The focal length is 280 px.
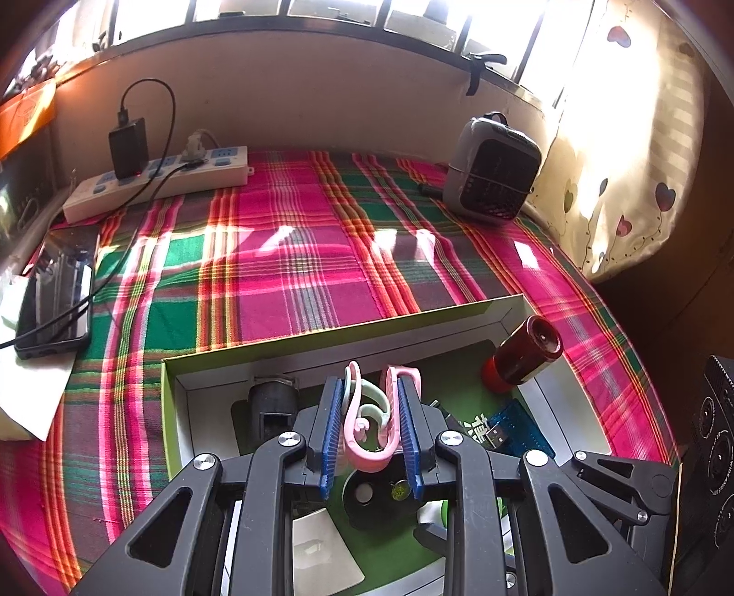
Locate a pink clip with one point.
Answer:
(367, 421)

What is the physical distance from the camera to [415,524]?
0.115 meters

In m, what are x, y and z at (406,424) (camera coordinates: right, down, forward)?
(0.014, 0.038, 0.089)

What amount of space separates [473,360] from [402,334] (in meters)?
0.065

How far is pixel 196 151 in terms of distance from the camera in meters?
0.253

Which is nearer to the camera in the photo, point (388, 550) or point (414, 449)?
point (414, 449)

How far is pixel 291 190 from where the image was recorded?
0.947 ft

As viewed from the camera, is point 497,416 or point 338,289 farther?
point 338,289

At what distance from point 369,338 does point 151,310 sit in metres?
0.151

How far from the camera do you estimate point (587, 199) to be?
40.5 cm

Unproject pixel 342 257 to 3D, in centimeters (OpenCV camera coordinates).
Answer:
(-2.0, -4.4, 23.1)

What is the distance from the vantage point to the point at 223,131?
31.6 cm

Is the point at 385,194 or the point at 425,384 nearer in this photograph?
the point at 425,384

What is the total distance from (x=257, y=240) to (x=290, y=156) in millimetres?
209

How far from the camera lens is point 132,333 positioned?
0.141 metres

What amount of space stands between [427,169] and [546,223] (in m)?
0.239

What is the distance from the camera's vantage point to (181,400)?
12.0cm

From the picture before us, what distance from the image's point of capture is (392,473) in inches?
4.36
